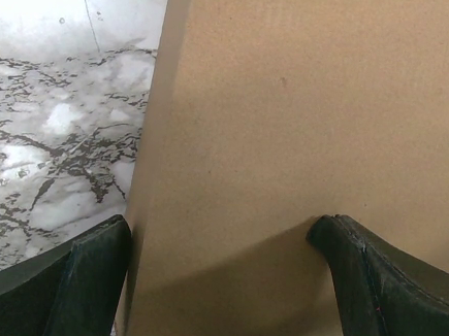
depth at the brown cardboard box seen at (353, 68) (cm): 15.0
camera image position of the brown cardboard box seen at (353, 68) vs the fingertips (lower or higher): higher
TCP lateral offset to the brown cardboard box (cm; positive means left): -4.7
